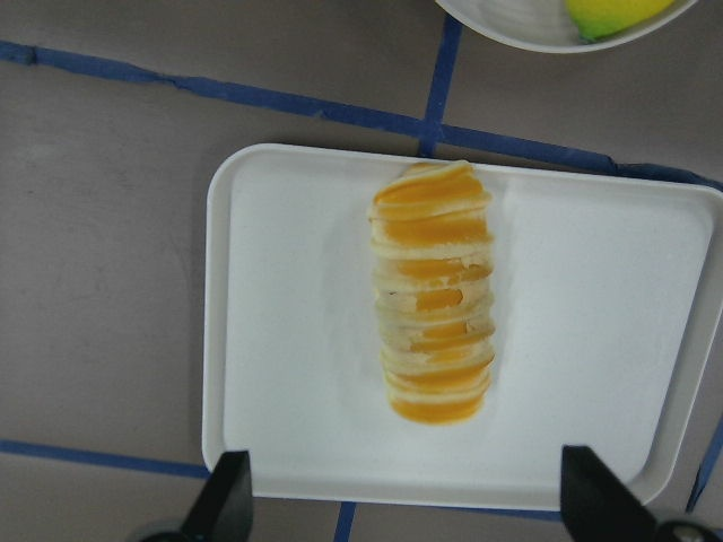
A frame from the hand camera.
For pointing at the plate at (608, 285), the required shift in the wrist image is up.
The forward offset of the plate at (608, 285) from the gripper's fingertips along the approach axis is 0.161 m.
